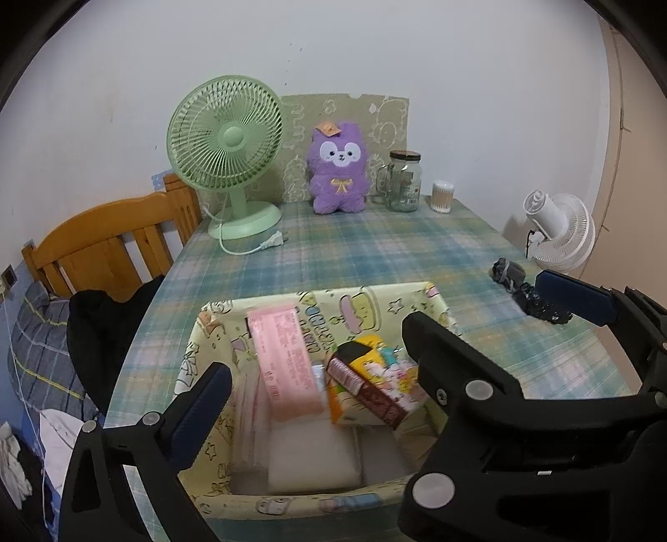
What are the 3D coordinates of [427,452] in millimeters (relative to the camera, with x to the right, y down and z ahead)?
(70, 124, 160)

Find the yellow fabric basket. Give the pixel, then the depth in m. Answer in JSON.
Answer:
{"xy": [334, 298], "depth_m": 0.202}

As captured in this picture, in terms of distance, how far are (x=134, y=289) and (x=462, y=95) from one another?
3.865ft

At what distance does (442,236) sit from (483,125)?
0.434m

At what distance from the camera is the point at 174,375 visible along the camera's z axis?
24.4 centimetres

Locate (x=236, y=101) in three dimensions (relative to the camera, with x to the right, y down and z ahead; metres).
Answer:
(-0.164, -0.313, 0.310)

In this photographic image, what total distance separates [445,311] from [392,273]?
209 millimetres

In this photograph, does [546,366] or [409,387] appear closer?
[409,387]

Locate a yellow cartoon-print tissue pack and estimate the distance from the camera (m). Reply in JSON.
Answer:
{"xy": [375, 373], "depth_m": 0.170}

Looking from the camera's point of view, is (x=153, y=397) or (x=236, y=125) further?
(x=236, y=125)

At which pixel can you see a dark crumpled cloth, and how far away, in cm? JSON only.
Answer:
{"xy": [525, 288], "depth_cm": 30.9}

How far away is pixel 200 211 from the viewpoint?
0.597m

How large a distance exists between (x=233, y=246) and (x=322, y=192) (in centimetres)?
22.5

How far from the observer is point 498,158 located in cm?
60.7

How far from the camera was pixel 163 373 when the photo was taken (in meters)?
0.244

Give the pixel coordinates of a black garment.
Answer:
[100,334]

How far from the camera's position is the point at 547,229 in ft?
1.901

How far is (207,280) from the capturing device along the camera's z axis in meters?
0.384

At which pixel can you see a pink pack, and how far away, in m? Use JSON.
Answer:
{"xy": [284, 355], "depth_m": 0.190}

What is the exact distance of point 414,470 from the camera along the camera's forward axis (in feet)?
0.514

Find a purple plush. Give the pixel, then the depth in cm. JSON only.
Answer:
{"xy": [339, 167], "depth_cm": 50.8}

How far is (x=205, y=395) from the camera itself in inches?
3.33

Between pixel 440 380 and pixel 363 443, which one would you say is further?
pixel 363 443
